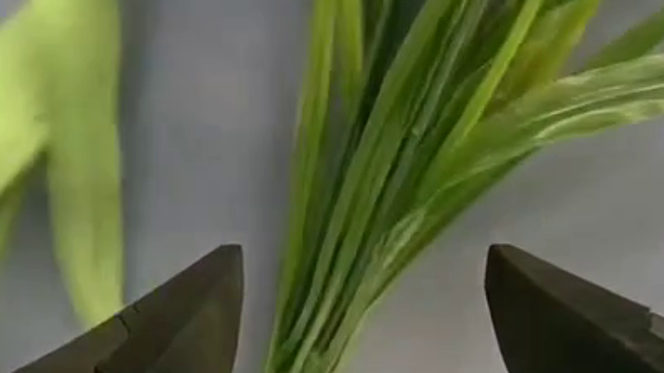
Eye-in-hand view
Input: what's the real distance the long green leaf @ (9, 167) to the spot at pixel (567, 274)
I need it in millimetres. A rough figure will do.
Output: 109
Input: Depth to the spot at pixel (431, 331), please. I need it in millimetres. A rough figure will do.
Output: 122
Input: For this image, determine the depth of the long green leaf @ (9, 167). I need it in millimetres. A rough figure will do.
Output: 111
